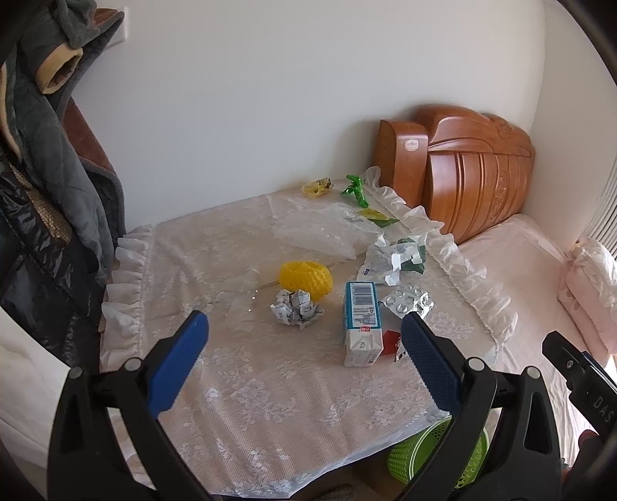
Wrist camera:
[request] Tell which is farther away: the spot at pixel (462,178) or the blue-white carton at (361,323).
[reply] The spot at pixel (462,178) sits farther back.
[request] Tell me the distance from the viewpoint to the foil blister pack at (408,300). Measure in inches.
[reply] Around 13.4 in.
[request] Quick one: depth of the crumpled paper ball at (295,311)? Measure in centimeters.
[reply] Roughly 32.5 cm.
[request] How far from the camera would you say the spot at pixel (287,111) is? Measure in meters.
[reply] I'd say 0.495 m.
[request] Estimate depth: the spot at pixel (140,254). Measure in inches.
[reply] 17.2 in or so.
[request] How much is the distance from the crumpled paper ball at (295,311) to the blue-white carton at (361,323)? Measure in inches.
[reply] I'd say 3.7 in.
